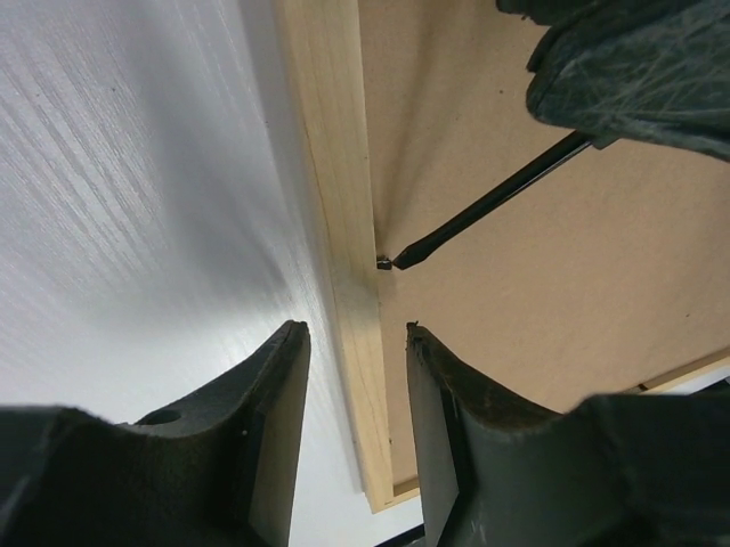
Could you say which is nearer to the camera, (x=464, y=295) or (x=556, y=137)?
(x=556, y=137)

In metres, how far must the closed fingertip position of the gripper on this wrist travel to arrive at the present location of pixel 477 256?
0.053

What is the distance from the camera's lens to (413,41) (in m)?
0.106

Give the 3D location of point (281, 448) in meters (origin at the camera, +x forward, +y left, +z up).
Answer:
(0.096, 0.018, -0.037)

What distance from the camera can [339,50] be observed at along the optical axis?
9.3 cm

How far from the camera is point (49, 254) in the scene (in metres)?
0.115

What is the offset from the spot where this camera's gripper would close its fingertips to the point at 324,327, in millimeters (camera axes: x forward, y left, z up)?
(19, 12, -1)

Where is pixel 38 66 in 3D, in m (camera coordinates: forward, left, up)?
(0.089, 0.066, 0.042)

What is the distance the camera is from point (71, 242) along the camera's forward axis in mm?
115

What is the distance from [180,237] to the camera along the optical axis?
12.4cm

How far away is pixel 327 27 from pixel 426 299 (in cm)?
10.5

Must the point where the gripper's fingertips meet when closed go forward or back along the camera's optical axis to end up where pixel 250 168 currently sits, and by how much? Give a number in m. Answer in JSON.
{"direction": "back", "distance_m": 0.032}

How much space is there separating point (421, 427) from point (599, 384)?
0.234 m

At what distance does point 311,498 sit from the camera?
271 millimetres

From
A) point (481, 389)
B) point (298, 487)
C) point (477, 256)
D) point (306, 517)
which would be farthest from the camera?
point (306, 517)

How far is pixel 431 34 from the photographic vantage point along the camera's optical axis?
10.6cm

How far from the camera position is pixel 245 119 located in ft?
0.357

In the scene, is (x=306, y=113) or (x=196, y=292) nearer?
(x=306, y=113)

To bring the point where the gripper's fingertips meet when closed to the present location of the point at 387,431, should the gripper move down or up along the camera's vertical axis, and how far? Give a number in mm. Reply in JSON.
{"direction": "down", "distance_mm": 61}

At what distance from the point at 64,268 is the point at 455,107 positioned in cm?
11.4

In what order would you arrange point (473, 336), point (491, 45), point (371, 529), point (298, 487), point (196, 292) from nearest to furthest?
point (491, 45) → point (196, 292) → point (473, 336) → point (298, 487) → point (371, 529)

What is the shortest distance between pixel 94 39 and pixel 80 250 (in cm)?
5.4

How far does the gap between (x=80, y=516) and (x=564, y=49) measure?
0.069 m

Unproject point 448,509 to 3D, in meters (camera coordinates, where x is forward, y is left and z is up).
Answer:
(0.075, -0.014, -0.039)

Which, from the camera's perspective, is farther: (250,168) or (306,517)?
(306,517)

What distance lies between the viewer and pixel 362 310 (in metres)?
0.152
